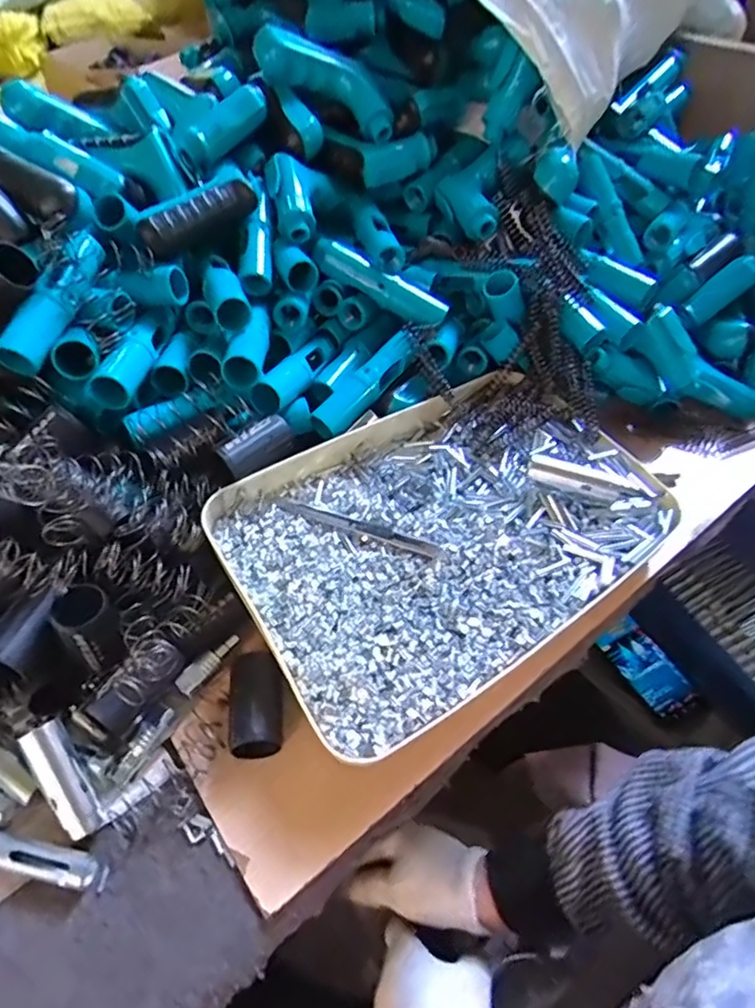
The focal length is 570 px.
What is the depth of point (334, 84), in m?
0.534
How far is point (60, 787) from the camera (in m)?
0.336
